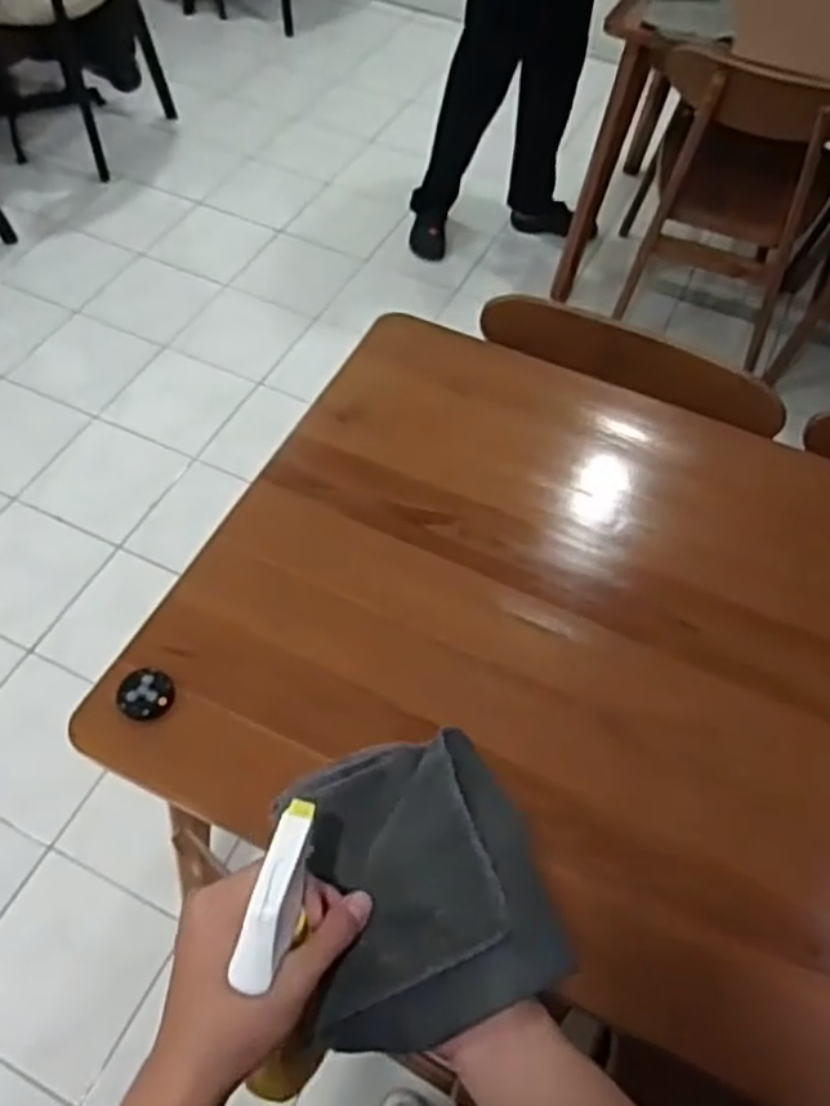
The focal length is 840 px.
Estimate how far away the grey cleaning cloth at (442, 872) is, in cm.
52.5
